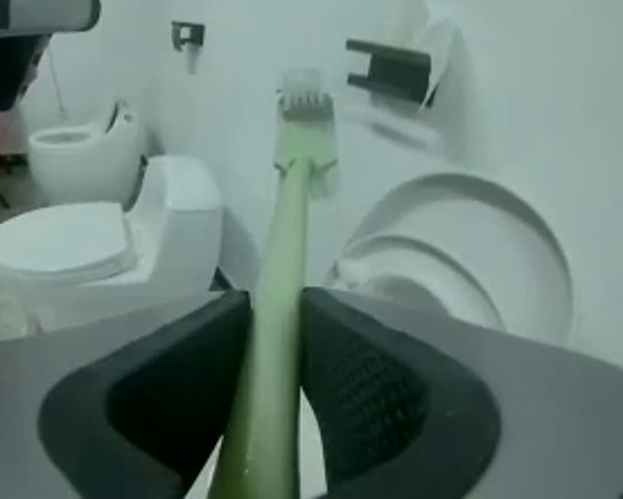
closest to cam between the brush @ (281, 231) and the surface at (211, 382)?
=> the surface at (211, 382)
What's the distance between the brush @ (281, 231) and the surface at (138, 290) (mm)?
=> 987 mm
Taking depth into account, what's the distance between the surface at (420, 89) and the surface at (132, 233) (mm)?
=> 1023 mm
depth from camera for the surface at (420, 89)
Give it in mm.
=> 613 mm
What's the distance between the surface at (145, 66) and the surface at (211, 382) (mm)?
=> 2616 mm
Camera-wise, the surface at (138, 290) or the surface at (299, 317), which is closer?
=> the surface at (299, 317)
